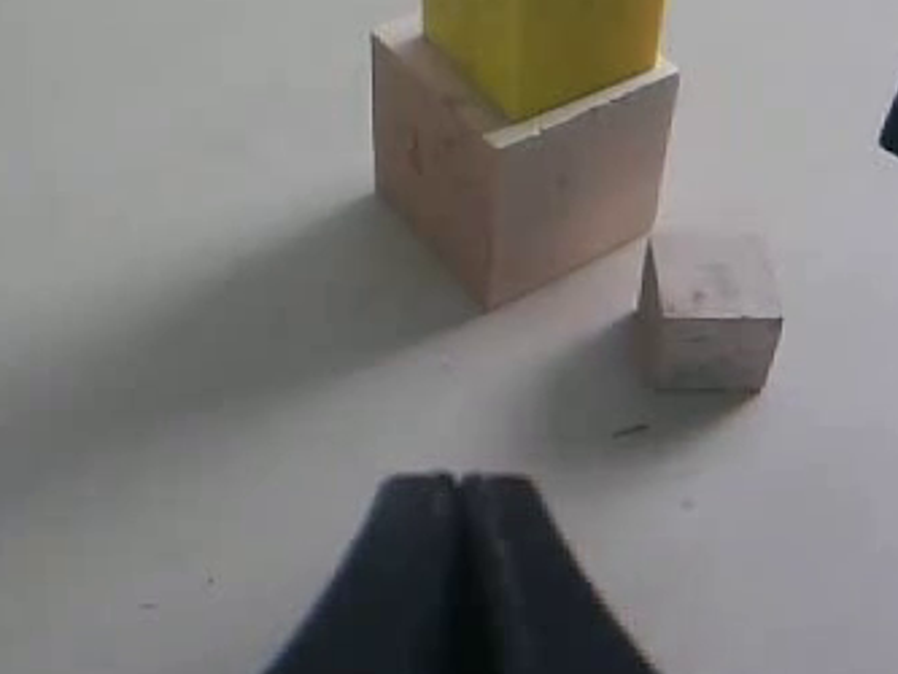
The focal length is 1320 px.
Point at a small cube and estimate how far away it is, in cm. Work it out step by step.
Location: (710, 319)
Edges: (707, 389), (714, 232)
Apparent size = sqrt((714 - 707)**2 + (389 - 232)**2) = 157 px
Actual size ~ 5.4 cm
Distance from the camera = focal length * actual size / apparent size = 1320 * 5.4 / 157 = 45.4 cm
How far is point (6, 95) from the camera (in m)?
0.573
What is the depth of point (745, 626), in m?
0.398
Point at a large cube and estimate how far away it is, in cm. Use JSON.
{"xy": [519, 200], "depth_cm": 45.4}
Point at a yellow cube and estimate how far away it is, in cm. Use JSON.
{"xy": [543, 25], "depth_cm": 41.8}
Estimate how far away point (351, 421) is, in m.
0.450
